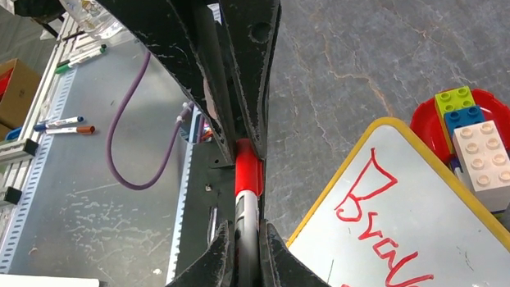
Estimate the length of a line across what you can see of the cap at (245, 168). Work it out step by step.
Physical size ≈ 1.3 cm
Edges: (235, 168), (261, 168)
Size in the image = 261 − 235 = 26 px
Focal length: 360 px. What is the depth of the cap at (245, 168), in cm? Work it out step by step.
Depth = focal length × physical size / size in the image = 360 × 1.3 / 26 = 18.0 cm
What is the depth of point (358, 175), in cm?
28.3
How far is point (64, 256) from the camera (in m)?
0.563
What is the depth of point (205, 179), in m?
0.509
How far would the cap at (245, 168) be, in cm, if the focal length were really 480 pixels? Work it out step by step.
Depth = focal length × physical size / size in the image = 480 × 1.3 / 26 = 24.0 cm
